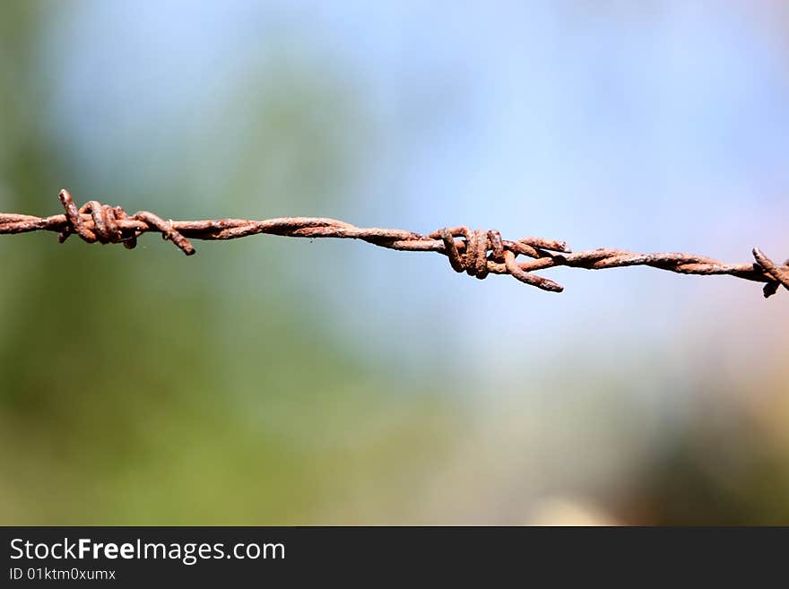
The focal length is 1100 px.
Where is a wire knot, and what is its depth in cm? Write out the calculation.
Location: (114, 224)
Edge pixels: (65, 215), (191, 244)
Span in pixels = sqrt((191 - 65)**2 + (244 - 215)**2) = 129 px
Physical span ~ 3.4 cm
Distance = focal length * physical span / span in pixels = 1100 * 3.4 / 129 = 29.0 cm
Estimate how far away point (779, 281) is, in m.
0.287
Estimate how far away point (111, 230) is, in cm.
28.8
